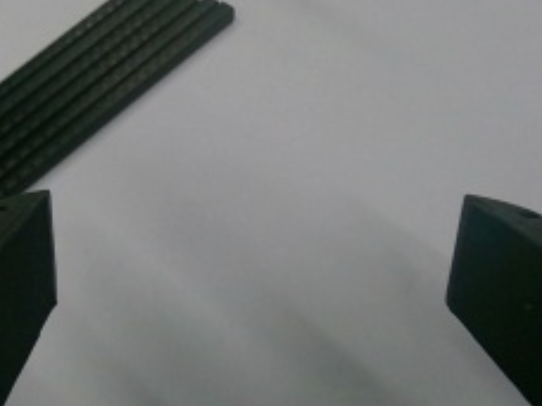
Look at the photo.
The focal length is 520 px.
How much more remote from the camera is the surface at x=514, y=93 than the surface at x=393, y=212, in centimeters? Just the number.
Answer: 2.7
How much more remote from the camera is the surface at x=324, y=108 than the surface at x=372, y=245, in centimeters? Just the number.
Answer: 2.2
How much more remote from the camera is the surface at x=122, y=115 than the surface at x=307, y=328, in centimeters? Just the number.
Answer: 2.6
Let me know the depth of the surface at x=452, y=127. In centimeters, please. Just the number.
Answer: 16.8
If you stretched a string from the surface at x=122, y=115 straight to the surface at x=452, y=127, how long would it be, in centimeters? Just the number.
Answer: 10.3
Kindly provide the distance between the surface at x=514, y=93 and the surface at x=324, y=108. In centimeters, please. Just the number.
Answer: 6.3
